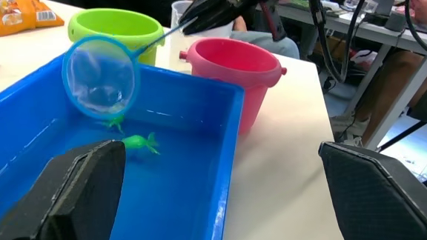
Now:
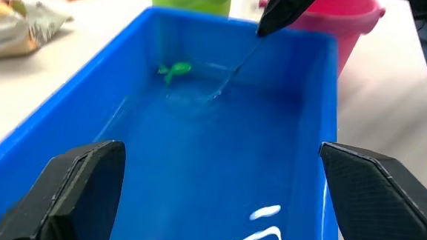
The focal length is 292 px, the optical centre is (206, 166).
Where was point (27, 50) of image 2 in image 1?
out of view
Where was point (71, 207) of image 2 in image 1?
on the gripper
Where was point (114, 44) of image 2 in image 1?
[28, 82]
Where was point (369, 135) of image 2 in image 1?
[278, 175]
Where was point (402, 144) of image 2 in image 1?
[306, 183]
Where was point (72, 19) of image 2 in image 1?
out of view
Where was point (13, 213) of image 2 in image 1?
on the gripper
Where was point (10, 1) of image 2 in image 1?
out of view
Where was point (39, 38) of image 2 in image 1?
out of view
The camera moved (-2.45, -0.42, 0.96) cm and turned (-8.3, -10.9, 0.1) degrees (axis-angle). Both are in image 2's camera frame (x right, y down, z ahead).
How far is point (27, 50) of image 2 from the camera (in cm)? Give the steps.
In image 1: out of view, so can't triangulate
Depth by eye: about 34.6 cm
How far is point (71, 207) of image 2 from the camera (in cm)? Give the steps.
In image 1: it moves with the camera, so can't triangulate
Depth by eye: about 5.7 cm
